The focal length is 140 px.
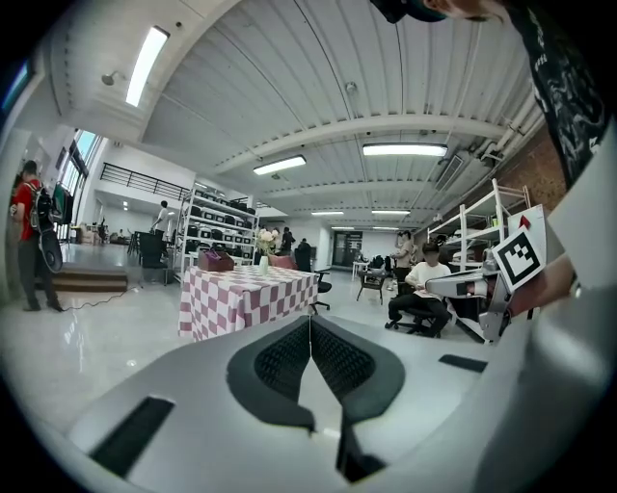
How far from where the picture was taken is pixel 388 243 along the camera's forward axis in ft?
17.56

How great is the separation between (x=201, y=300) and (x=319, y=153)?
2.94 meters

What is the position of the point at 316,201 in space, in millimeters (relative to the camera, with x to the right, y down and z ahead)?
(300, -1623, 5188)

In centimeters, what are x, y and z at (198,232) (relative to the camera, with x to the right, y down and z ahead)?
(-229.4, -28.1, 260.9)

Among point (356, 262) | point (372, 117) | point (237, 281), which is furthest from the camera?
point (356, 262)

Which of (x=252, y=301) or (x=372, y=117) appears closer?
(x=252, y=301)

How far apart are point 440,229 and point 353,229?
3253 millimetres

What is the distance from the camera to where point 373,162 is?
2567 millimetres

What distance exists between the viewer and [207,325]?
2.078 ft

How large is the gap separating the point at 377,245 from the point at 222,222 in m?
5.39

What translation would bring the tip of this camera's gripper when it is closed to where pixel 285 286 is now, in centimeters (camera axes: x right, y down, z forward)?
(-13.9, 18.2, 71.3)

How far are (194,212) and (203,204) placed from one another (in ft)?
1.76

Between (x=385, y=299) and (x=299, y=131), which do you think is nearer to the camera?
(x=299, y=131)

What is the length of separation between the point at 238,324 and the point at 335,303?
2.55 meters

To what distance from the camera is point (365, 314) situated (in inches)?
91.88

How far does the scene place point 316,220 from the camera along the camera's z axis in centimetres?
522.8

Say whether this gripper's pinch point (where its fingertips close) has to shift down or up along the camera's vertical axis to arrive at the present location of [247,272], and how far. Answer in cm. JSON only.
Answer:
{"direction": "down", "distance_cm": 12.7}

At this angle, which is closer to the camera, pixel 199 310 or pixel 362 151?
pixel 199 310

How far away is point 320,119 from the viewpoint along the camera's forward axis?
5.693ft

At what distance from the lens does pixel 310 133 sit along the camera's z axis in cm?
191.6

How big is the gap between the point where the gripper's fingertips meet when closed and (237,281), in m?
0.66

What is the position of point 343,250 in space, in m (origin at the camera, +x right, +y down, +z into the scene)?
(1.444, 0.199, 5.880)

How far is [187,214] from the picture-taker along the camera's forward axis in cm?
239.3

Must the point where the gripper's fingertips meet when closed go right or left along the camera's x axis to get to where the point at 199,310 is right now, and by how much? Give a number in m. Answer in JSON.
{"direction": "left", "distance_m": 0.641}

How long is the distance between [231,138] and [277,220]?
3.94 m

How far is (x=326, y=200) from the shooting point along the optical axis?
502.4 cm

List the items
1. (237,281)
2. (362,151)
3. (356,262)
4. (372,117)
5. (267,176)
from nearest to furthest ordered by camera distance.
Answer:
1. (237,281)
2. (372,117)
3. (362,151)
4. (267,176)
5. (356,262)
